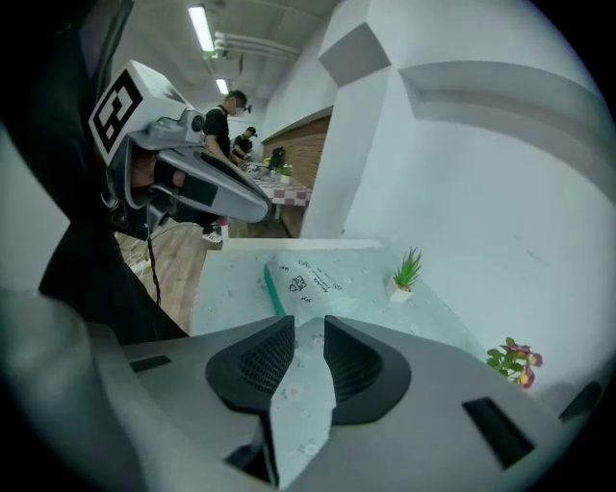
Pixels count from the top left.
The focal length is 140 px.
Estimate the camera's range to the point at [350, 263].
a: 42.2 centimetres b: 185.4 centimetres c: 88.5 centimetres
a
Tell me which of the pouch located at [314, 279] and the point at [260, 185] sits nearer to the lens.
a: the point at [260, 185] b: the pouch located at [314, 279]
b
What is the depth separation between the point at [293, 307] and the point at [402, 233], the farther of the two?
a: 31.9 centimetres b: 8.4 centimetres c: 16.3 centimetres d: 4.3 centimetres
a
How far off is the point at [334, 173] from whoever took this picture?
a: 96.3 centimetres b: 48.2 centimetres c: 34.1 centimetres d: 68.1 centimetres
d
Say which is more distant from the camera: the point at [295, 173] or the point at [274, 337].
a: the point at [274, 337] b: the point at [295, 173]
b
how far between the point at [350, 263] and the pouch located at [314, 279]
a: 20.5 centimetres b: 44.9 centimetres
a
